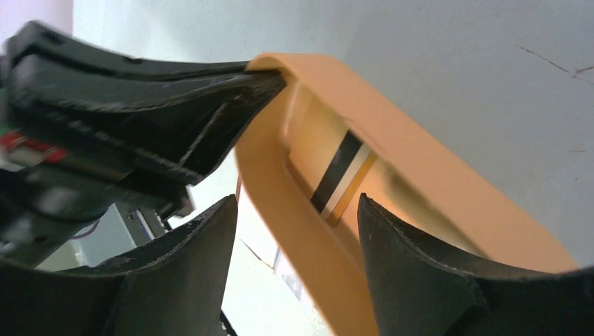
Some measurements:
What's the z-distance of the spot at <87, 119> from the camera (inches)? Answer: Approximately 5.1 in.
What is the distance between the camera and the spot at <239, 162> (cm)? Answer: Looks like 20.4 cm.
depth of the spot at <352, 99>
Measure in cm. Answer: I'd say 13.9 cm.
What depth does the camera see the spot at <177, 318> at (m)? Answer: Looks like 0.076 m.
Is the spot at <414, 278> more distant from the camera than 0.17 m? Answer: no
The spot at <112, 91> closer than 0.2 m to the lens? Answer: yes
